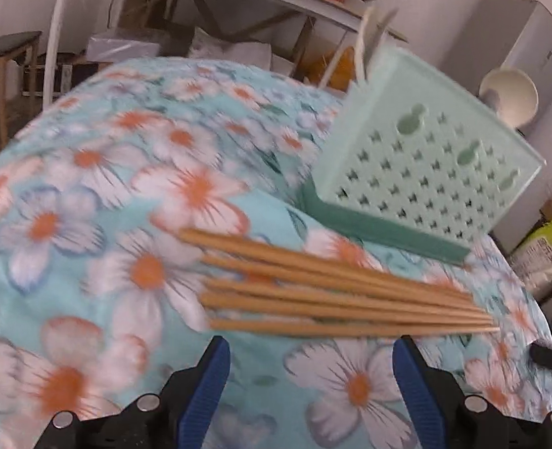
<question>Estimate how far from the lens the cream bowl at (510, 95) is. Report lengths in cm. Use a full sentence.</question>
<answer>The range from the camera to the cream bowl at (510, 95) is 20.6 cm.</answer>
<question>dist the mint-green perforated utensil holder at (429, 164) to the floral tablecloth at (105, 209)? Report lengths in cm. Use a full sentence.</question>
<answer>The mint-green perforated utensil holder at (429, 164) and the floral tablecloth at (105, 209) are 21.3 cm apart.</answer>
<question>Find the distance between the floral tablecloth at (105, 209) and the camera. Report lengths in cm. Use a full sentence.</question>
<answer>The floral tablecloth at (105, 209) has a depth from the camera of 15.7 cm.</answer>
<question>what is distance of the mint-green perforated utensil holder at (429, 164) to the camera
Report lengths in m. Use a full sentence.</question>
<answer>The mint-green perforated utensil holder at (429, 164) lies at roughly 0.203 m from the camera.</answer>
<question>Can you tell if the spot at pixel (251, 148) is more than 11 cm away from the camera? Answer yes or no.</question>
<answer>yes</answer>
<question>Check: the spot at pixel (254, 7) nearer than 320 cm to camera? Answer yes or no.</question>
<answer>yes</answer>
